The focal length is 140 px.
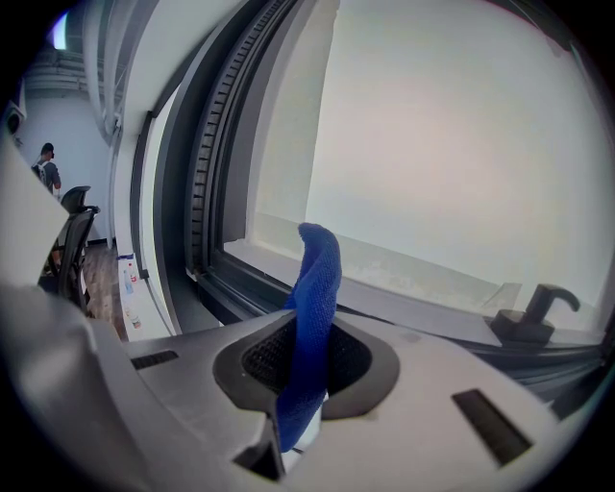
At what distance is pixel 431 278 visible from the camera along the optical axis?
0.119 metres

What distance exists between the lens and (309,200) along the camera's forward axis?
16.5cm

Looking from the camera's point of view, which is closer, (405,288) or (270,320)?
(270,320)

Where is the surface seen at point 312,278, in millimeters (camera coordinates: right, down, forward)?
(1, 23, 89)

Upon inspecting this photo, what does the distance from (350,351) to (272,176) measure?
0.201 metres

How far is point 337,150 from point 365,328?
0.542 feet

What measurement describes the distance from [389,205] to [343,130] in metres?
0.097

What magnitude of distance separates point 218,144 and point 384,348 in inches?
9.13

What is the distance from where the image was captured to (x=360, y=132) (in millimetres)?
129

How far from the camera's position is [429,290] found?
121 millimetres

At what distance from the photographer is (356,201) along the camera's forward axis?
14.3 cm

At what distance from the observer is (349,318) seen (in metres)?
0.083

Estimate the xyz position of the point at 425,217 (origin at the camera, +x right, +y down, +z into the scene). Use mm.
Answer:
(109, -22, 116)

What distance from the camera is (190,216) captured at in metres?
0.134

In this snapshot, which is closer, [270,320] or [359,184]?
[270,320]

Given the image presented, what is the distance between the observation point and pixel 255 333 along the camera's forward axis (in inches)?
2.52

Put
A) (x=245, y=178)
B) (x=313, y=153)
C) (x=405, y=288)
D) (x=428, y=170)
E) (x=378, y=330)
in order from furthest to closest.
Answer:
1. (x=245, y=178)
2. (x=313, y=153)
3. (x=405, y=288)
4. (x=428, y=170)
5. (x=378, y=330)
